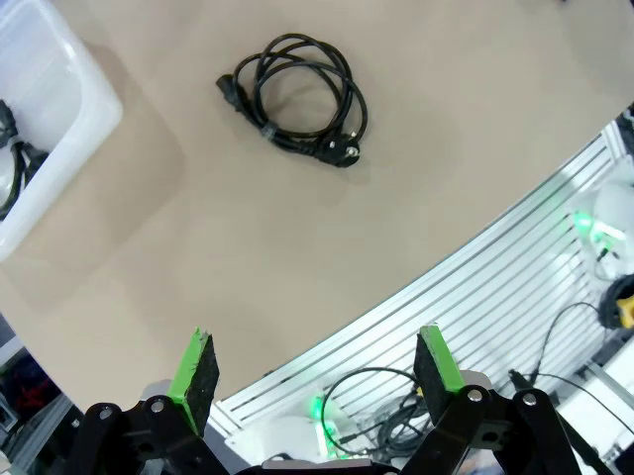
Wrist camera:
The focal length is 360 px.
Estimate how far from the lens the spot at pixel (x=111, y=257) is. Measure in cm.
39.9 centimeters
In this picture, how far from the camera is the spot at pixel (x=446, y=76) in cm?
37.7 centimeters
So how far away from us is the spot at pixel (x=180, y=134) in this picture in cm?
37.3 centimeters
Need the closer of the spot at pixel (x=529, y=148) and the spot at pixel (x=191, y=31) to the camera.
the spot at pixel (x=191, y=31)
Give the depth of the spot at pixel (x=370, y=214) relative to the camera. Measure in cm.
41.0 centimeters
Depth to the spot at pixel (x=230, y=150), please. Measure in cm.
38.2 centimeters
